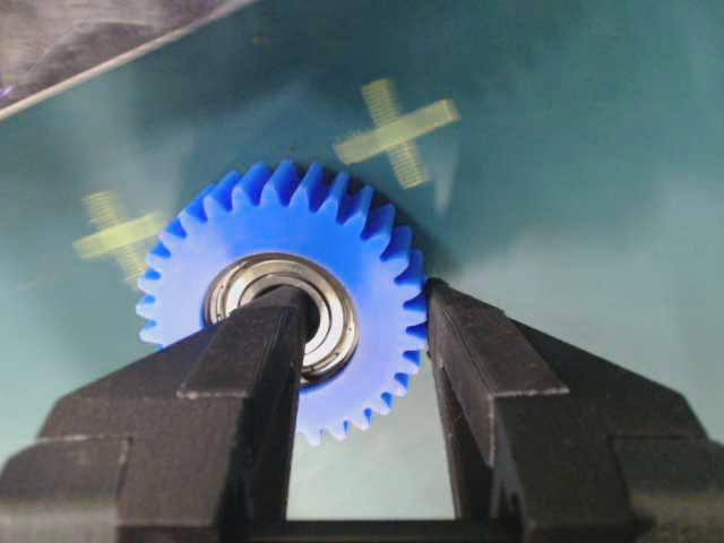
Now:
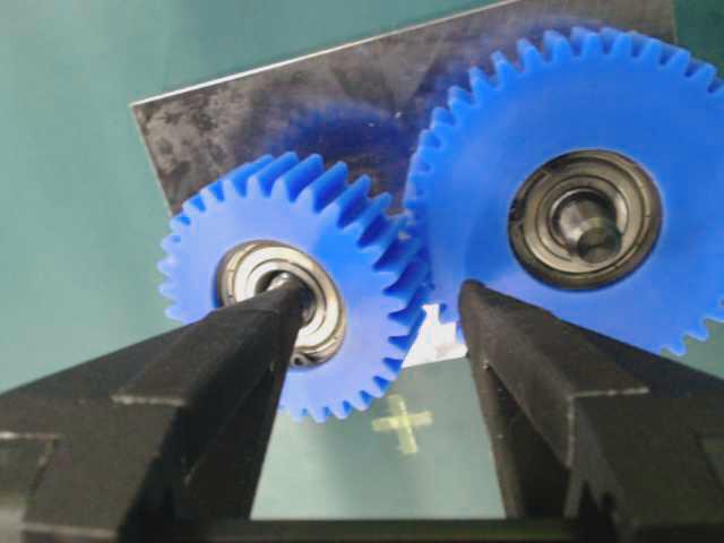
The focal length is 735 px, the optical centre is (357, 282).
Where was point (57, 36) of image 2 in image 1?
out of view
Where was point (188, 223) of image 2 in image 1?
moved
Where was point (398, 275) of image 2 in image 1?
moved
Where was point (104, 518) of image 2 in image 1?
on the gripper
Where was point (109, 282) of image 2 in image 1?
out of view
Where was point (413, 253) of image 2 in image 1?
moved
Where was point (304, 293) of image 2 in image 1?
moved
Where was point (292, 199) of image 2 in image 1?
moved
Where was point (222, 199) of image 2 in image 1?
moved
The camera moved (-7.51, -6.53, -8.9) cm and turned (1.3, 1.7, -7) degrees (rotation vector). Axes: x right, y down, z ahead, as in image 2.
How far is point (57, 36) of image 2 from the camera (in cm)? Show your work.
Same point in image 1: out of view, so can't triangulate
Depth by eye ≈ 23.1 cm
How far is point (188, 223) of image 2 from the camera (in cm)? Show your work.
Same point in image 1: it moved, so can't triangulate
Depth by eye ≈ 16.5 cm
